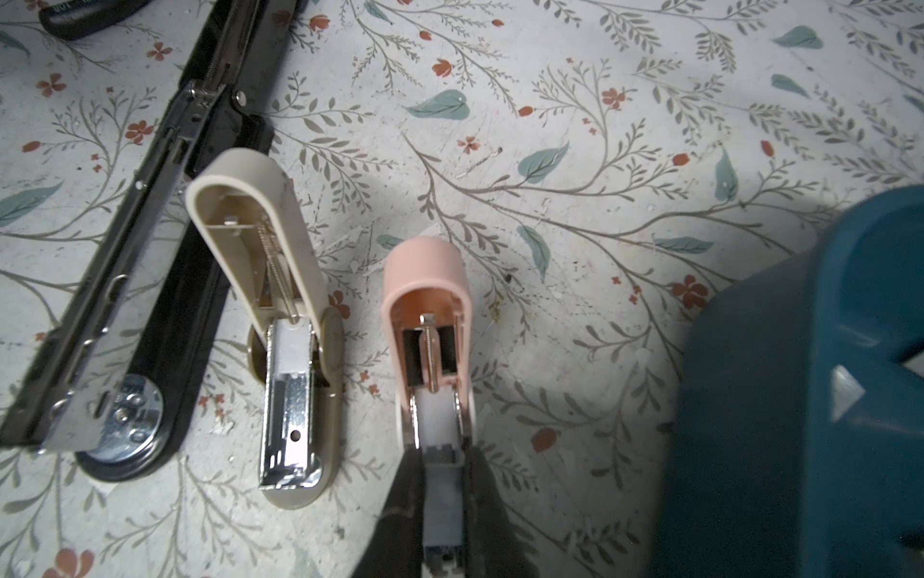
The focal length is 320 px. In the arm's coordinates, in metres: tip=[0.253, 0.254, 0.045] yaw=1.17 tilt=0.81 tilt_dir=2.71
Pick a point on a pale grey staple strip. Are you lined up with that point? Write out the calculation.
Pale grey staple strip: pixel (443, 500)
Spot straight below the gripper: (438, 450)
Gap right in the image ≈ 0.000 m
Gap up in the image ≈ -0.003 m
Image right, in the arm's axes = (cos(yaw), sin(yaw)) = (cos(1.17), sin(1.17)) = (0.390, 0.921)
Image up, in the arm's axes = (-sin(yaw), cos(yaw)) = (-0.921, 0.390)
Move = gap right · image right + gap up · image up = 0.000 · (0.390, 0.921) + (-0.003) · (-0.921, 0.390) = (0.003, -0.001) m
Target = tip + move = (0.253, 0.254) + (0.003, -0.001) = (0.256, 0.253) m
Distance to move = √(0.003² + (-0.001)²) = 0.003 m
Lined up (within 0.02 m)? 0.003 < 0.02, so yes
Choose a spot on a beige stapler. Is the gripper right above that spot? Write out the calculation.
Beige stapler: pixel (285, 309)
Spot straight below the gripper: (438, 450)
Gap right in the image ≈ -0.055 m
Gap up in the image ≈ 0.046 m
Image right, in the arm's axes = (cos(yaw), sin(yaw)) = (cos(1.17), sin(1.17)) = (0.390, 0.921)
Image up, in the arm's axes = (-sin(yaw), cos(yaw)) = (-0.921, 0.390)
Move = gap right · image right + gap up · image up = -0.055 · (0.390, 0.921) + 0.046 · (-0.921, 0.390) = (-0.064, -0.033) m
Target = tip + move = (0.253, 0.254) + (-0.064, -0.033) = (0.189, 0.221) m
Distance to move = √((-0.064)² + (-0.033)²) = 0.072 m
Lined up (within 0.02 m)? 0.072 ≥ 0.02, so no
